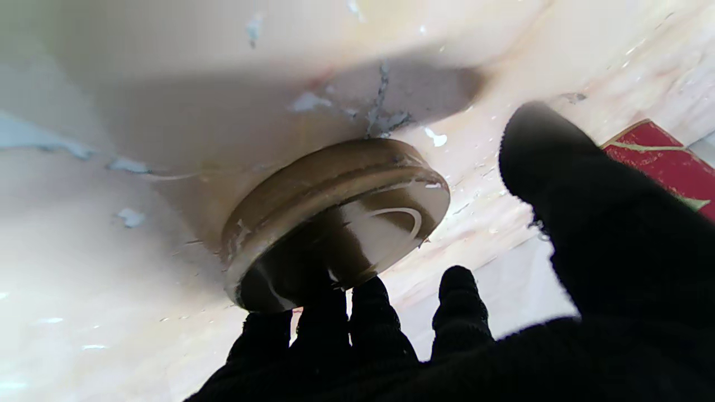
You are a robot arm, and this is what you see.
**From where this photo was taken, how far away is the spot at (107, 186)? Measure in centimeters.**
6.9 cm

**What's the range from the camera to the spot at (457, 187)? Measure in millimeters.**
172 mm

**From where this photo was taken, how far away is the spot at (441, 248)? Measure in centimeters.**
26.4 cm

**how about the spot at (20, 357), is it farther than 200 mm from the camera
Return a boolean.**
False

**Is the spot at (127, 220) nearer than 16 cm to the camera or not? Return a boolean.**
True

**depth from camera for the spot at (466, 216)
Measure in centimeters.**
22.4 cm

